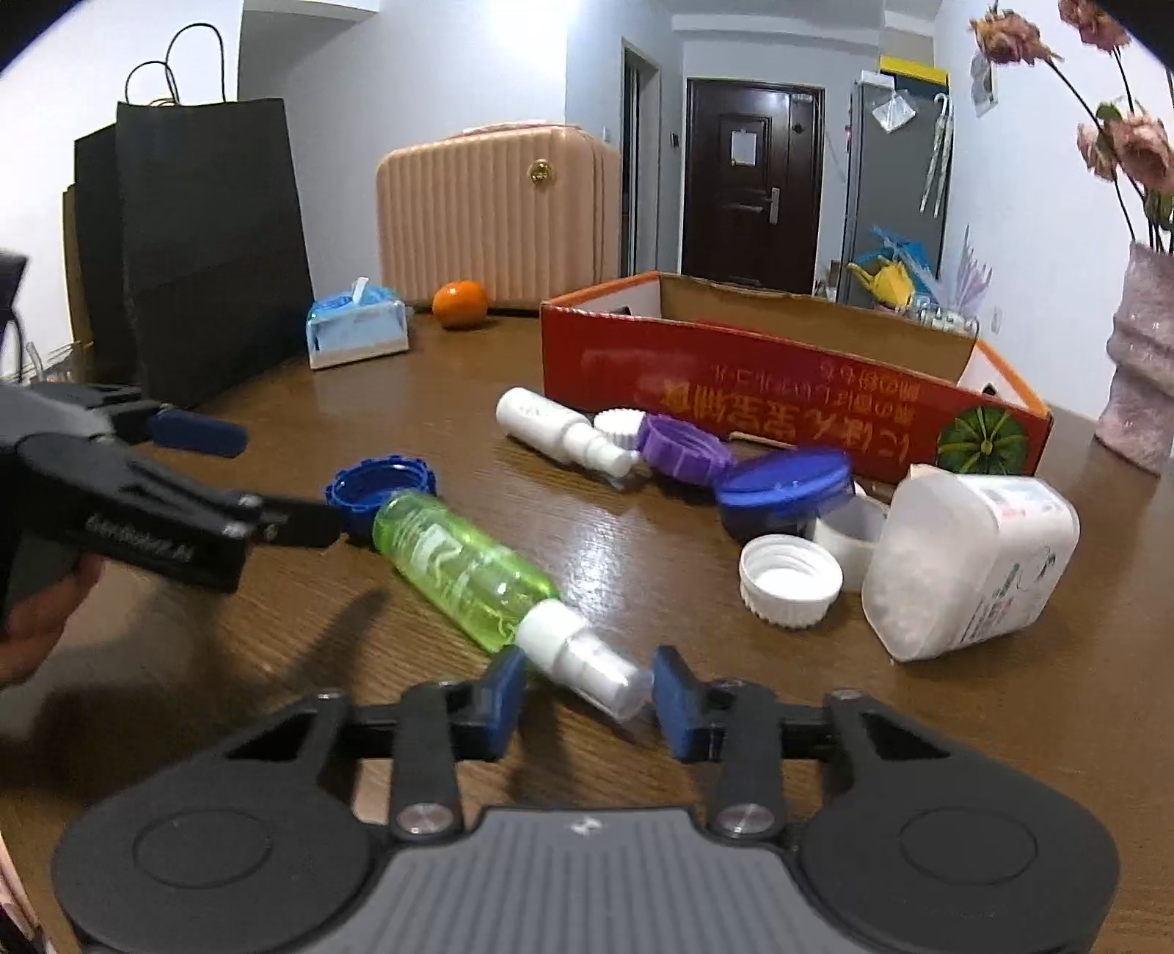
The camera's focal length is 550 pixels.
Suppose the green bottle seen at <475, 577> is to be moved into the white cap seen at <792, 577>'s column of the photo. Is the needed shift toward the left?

no

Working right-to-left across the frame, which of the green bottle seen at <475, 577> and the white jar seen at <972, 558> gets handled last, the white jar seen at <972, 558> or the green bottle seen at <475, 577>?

the green bottle

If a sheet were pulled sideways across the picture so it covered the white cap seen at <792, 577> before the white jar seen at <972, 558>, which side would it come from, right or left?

left

